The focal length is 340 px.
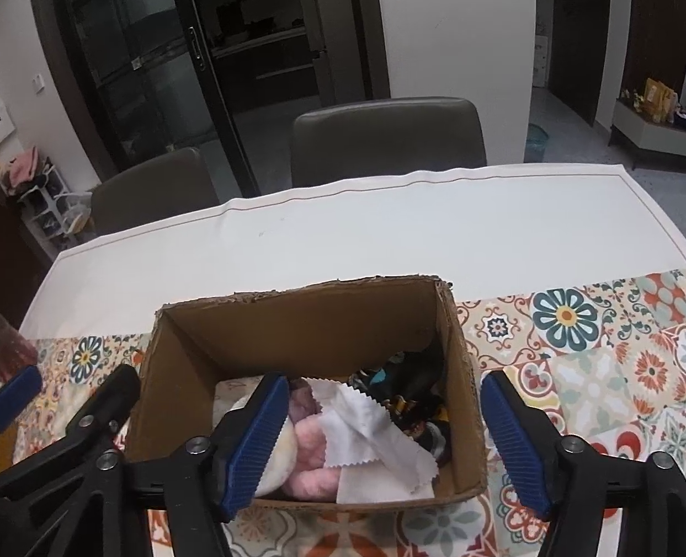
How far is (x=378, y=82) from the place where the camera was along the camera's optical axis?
1.181 meters

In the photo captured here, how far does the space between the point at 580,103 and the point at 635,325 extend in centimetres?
298.4

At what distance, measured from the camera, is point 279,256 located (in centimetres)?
51.5

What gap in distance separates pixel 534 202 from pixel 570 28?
3038 mm

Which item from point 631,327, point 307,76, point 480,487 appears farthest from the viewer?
point 307,76

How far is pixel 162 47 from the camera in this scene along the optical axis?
1113 millimetres

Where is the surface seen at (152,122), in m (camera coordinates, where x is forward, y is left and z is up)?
(1.422, 1.006, 0.797)

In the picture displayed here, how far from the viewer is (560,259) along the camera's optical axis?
40.2 centimetres

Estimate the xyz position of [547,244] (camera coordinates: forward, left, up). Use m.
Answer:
(0.426, -0.292, 0.052)

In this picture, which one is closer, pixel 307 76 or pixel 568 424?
pixel 568 424

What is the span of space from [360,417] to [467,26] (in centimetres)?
134.6

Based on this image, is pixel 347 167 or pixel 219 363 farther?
pixel 347 167

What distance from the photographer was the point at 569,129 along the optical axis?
6.837ft

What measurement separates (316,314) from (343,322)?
0.89 inches

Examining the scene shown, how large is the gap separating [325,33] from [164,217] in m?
1.105

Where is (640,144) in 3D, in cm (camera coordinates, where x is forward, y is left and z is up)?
(146.4, -191.6, 92.3)

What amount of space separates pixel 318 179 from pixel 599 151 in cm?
234.8

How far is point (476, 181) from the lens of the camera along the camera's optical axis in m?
0.549

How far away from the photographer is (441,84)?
1157 millimetres

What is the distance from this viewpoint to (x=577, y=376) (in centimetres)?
29.5

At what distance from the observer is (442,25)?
3.173 ft

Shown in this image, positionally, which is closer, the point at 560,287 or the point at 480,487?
the point at 480,487

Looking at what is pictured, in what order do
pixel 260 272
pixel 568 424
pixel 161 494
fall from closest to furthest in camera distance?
pixel 161 494, pixel 568 424, pixel 260 272
